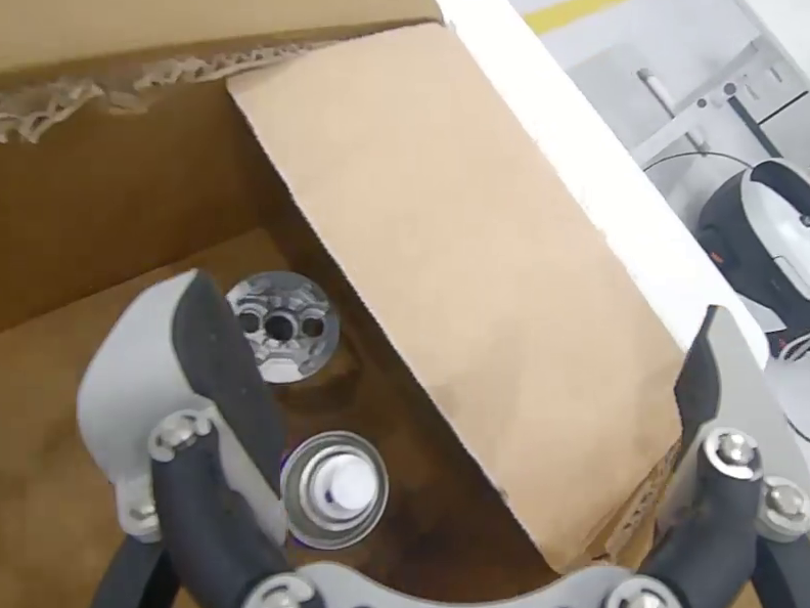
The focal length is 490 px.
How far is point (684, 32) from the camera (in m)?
2.73
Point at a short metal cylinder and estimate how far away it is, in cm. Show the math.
Pixel: (335, 477)
Opposite edges: (324, 432), (346, 547)
Size in the image = √((346 − 324)² + (547 − 432)²) = 117 px
Actual size ≈ 4.3 cm
Distance from the camera = focal length × actual size / size in the image = 490 × 4.3 / 117 = 18.0 cm
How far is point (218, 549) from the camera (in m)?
0.06
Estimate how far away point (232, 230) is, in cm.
29.7
